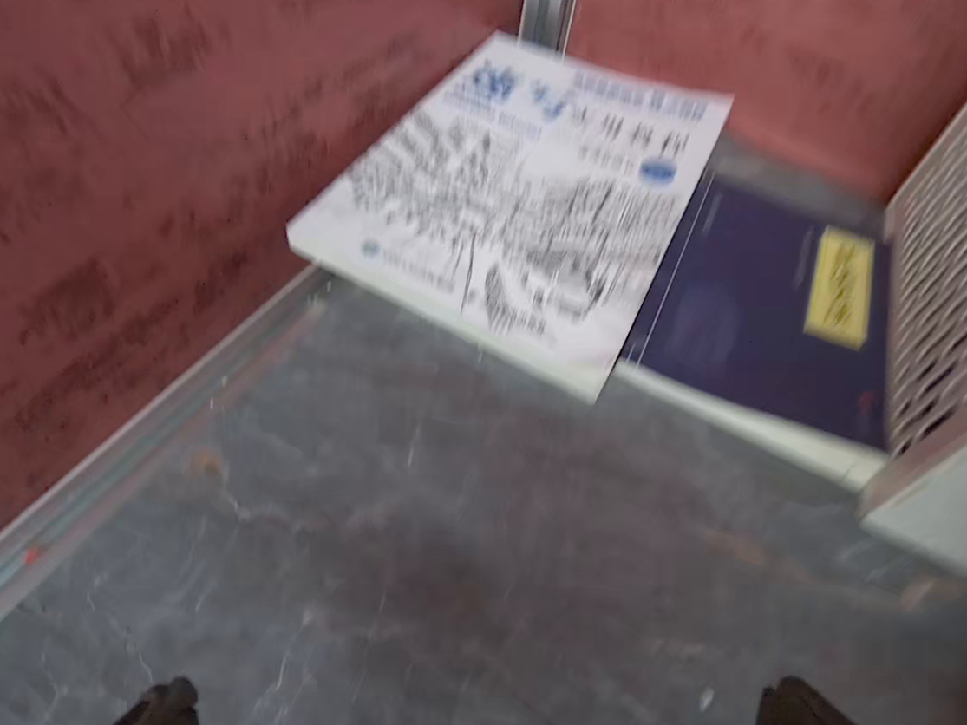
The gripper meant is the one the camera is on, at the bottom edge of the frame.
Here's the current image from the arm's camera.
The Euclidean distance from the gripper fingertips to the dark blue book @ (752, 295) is 30.5 cm.
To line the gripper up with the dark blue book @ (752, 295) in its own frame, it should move 15.9 cm to the right and 2.4 cm down.
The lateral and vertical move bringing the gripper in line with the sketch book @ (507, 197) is 1.8 cm to the right and 2.0 cm up.
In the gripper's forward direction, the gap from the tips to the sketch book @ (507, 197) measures 30.0 cm.
